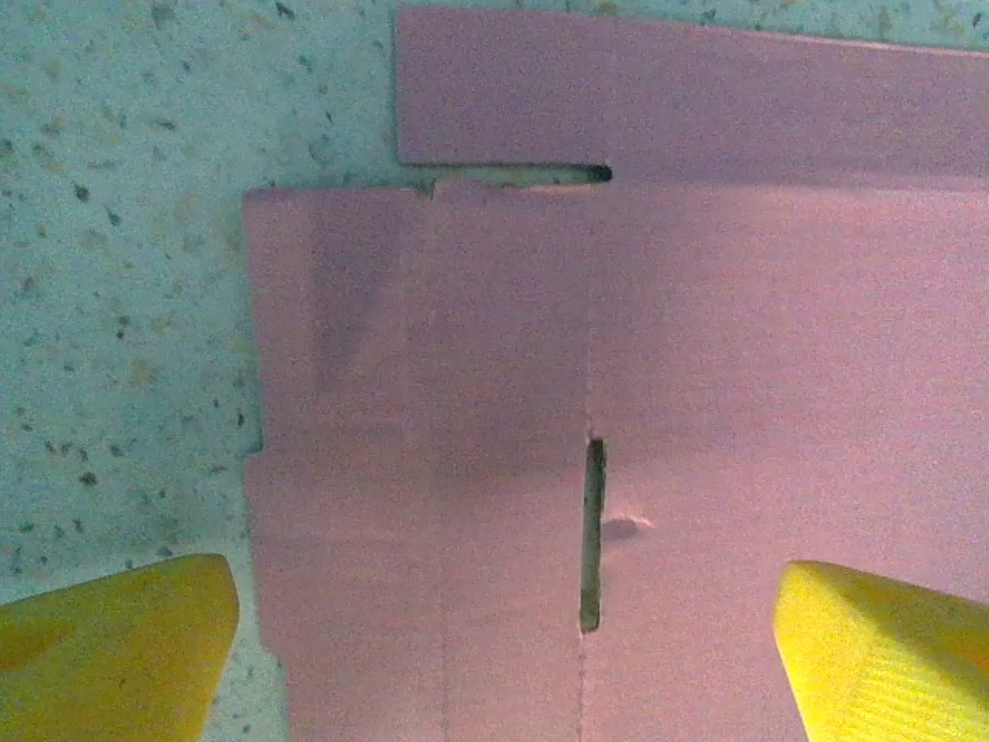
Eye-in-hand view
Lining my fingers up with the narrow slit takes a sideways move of 2cm right.
